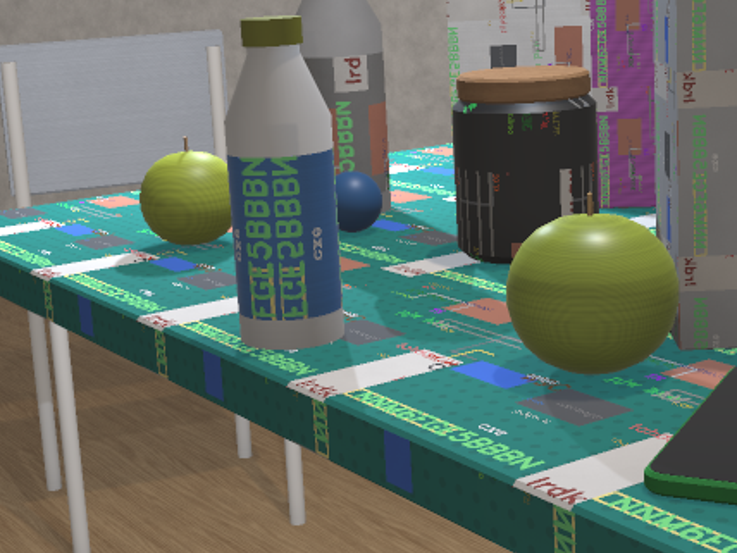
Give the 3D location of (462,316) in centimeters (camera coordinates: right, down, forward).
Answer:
(5.0, 2.1, 77.1)

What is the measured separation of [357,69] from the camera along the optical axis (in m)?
1.040

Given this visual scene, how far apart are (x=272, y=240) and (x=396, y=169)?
565 mm

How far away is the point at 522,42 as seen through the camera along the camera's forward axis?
1.145 m

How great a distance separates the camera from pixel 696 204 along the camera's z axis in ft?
2.197

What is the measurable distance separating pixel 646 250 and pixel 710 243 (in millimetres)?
57

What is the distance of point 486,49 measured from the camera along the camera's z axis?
1151 mm

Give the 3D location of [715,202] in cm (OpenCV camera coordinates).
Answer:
(15.9, -3.4, 66.9)

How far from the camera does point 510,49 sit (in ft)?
3.765

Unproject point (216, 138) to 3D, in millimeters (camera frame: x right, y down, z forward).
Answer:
(-291, -263, 2794)

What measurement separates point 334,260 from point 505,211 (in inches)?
6.77

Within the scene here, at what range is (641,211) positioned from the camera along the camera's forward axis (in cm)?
102.5

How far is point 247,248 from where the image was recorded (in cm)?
72.2

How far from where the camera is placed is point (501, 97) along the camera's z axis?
85.8cm

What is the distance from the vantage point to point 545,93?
85.5 cm
